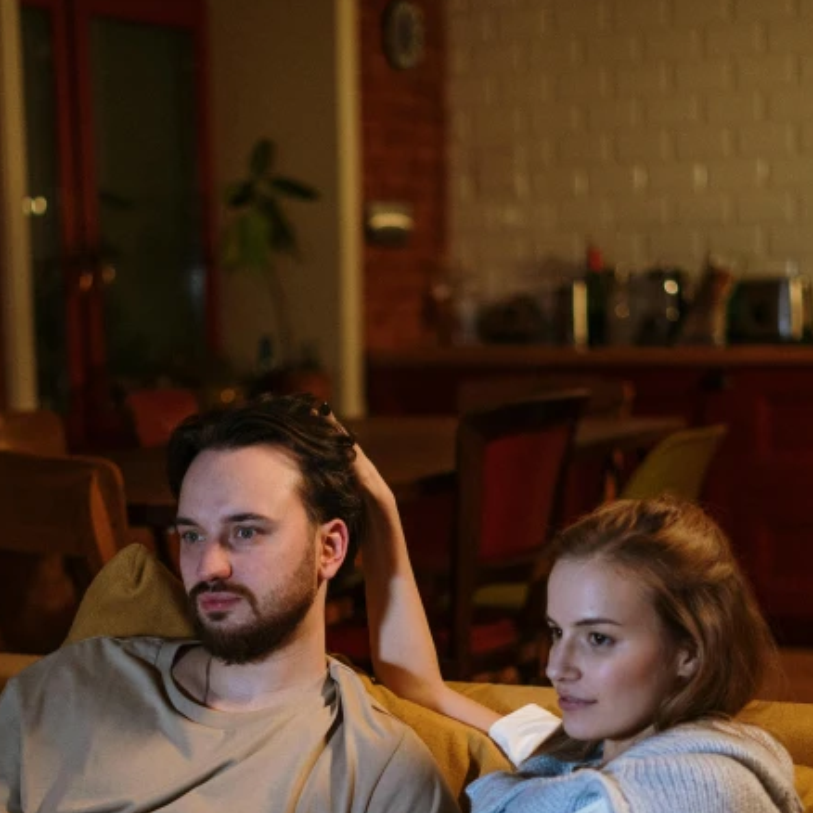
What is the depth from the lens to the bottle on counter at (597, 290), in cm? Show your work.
Opposite edges: (596, 247), (596, 347)
Real span parallel to the image plane: about 34.7 cm
Span in the image = 347 - 247 = 100 px
Focal length: about 1830 px
Distance from the camera = focal length * real span / span in the image = 1830 * 34.7 / 100 = 635.0 cm
